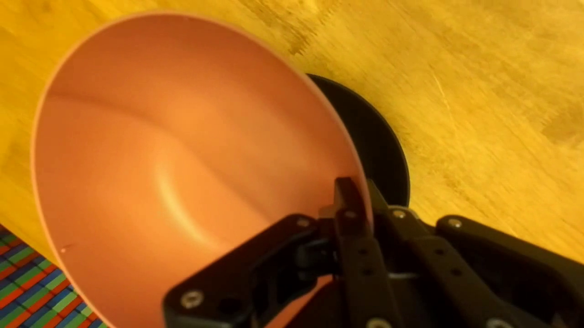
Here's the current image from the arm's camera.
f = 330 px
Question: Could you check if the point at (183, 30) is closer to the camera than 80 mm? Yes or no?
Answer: No.

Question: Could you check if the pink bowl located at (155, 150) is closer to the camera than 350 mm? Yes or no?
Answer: Yes.

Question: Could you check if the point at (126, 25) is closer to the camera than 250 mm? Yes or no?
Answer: Yes.

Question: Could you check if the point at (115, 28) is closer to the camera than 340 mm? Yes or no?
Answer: Yes.

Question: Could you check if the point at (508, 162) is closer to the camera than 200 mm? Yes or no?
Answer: No.

